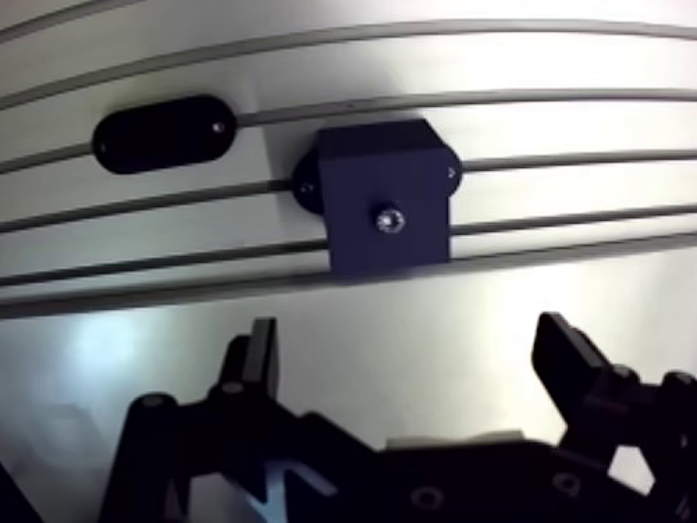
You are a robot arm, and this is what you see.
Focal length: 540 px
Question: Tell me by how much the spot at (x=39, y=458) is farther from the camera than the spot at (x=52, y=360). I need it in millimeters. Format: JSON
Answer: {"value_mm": 67}

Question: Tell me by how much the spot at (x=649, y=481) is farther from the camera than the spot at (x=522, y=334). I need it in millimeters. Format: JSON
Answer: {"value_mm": 124}

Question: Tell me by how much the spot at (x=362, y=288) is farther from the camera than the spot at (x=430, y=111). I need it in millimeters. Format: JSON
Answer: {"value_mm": 57}

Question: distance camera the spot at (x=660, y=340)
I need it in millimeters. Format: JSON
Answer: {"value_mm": 450}

